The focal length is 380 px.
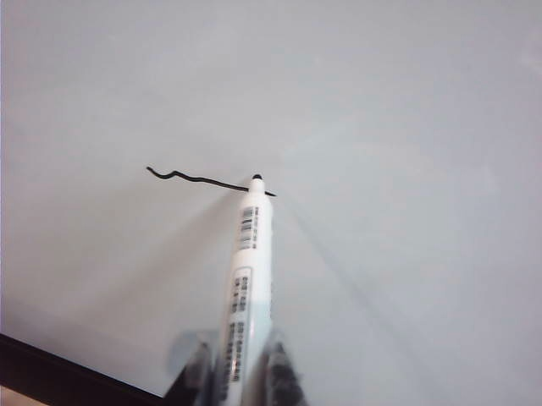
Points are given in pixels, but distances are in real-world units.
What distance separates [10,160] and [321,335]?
0.868 feet

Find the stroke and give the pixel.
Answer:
[199,178]

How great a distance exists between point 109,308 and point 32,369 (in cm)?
12.1

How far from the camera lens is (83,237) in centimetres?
28.9

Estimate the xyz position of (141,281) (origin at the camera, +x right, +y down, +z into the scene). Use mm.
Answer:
(-100, 59, 287)

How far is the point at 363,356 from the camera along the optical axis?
0.25 m

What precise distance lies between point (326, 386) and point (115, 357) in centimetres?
18.2

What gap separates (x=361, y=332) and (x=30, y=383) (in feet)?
0.97

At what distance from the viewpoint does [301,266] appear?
261mm

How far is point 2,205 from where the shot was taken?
296 millimetres

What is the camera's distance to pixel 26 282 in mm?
314

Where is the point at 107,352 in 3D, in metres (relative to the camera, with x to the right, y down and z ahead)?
(-0.142, 0.127, 0.327)

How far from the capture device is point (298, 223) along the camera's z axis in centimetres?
26.9

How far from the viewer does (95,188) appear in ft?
0.95

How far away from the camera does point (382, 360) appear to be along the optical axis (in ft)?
0.82
